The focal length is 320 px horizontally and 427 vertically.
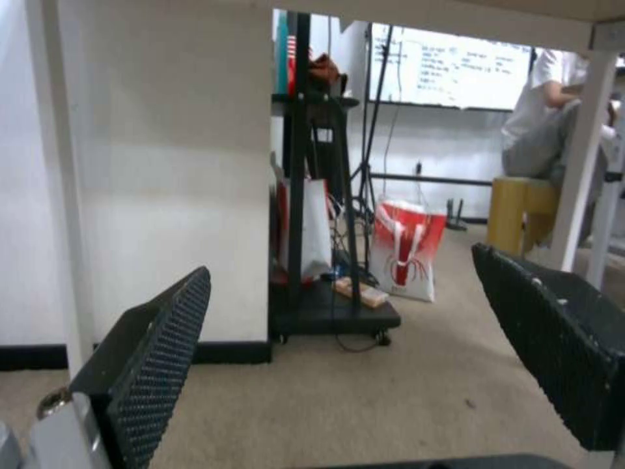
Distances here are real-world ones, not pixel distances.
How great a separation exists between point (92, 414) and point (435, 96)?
297.1cm

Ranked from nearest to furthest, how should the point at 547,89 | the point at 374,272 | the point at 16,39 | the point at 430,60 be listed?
1. the point at 16,39
2. the point at 374,272
3. the point at 547,89
4. the point at 430,60

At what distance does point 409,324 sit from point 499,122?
2630mm

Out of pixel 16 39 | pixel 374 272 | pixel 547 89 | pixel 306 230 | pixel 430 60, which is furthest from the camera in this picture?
pixel 430 60

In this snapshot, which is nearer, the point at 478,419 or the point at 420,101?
the point at 478,419

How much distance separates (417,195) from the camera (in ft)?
10.01

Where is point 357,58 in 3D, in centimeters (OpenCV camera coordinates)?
(39.8, -112.7, 261.9)

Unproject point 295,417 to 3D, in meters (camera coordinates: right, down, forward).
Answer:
(-0.031, 0.301, 0.719)

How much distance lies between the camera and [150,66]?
721 millimetres

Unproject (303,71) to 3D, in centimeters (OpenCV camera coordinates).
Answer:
(-1.7, -36.0, 90.0)

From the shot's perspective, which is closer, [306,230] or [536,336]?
[536,336]

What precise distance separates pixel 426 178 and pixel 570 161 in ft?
6.91

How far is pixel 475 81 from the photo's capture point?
8.808ft

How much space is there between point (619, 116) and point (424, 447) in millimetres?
1473

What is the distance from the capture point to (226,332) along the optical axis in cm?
86.0

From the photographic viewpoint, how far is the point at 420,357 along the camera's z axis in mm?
969

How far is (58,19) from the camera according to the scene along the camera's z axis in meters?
0.63

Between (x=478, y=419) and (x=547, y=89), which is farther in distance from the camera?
(x=547, y=89)

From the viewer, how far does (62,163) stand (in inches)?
25.89

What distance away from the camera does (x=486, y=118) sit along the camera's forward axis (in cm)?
302.4

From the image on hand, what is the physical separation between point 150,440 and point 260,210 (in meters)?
0.75

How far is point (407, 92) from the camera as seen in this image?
261.9cm

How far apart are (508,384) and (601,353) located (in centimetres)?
99.0
